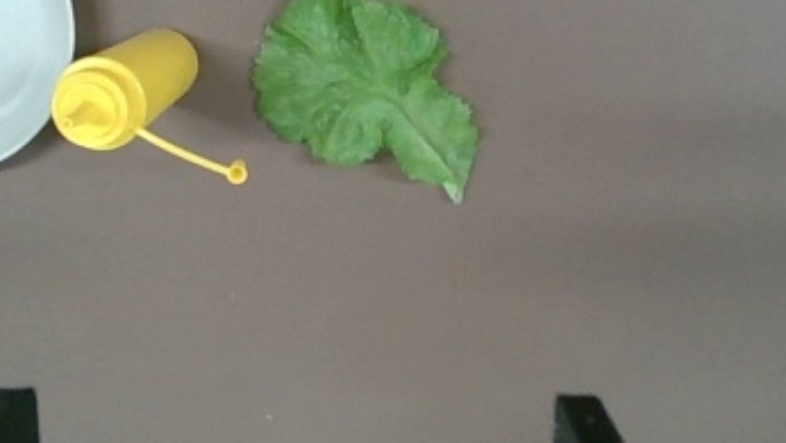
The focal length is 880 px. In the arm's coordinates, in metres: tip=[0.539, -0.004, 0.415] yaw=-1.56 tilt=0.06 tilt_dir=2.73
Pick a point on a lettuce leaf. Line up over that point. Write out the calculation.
Lettuce leaf: pixel (344, 78)
Where the gripper would land: (355, 77)
Error right in the picture ≈ -0.008 m
Error up in the picture ≈ -0.001 m
Picture right, in the arm's axes = (cos(yaw), sin(yaw)) = (cos(-1.56), sin(-1.56)) = (0.011, -1.000)
Picture up, in the arm's axes = (-sin(yaw), cos(yaw)) = (1.000, 0.011)
Move = error right × picture right + error up × picture up = -0.008 × (0.011, -1.000) + (-0.001) × (1.000, 0.011) = (-0.001, 0.008) m
New position = tip + move = (0.539, -0.004) + (-0.001, 0.008) = (0.538, 0.004) m
Distance to move = √((-0.001)² + 0.008²) = 0.008 m
Lined up already (within 0.02 m)? 0.008 < 0.02, so yes
